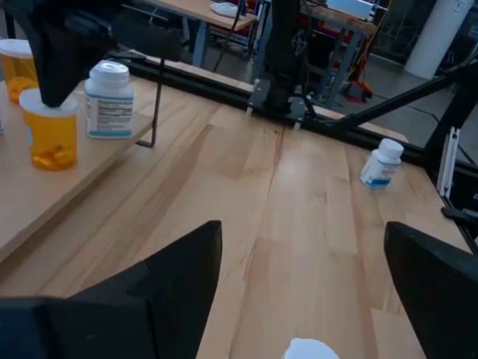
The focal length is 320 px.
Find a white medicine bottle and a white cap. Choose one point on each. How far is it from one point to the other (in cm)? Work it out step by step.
White medicine bottle: at (382, 164), depth ≈ 55.4 cm
White cap: at (13, 48), depth ≈ 36.9 cm
Difference across the image ≈ 50.0 cm
Depth difference = 55.4 - 36.9 = 18.5 cm
Total distance = √(difference across the image² + depth difference²) = √(50.0² + 18.5²) = 53.3 cm
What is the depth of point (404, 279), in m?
0.093
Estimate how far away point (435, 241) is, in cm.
8.8
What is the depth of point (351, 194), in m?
0.542
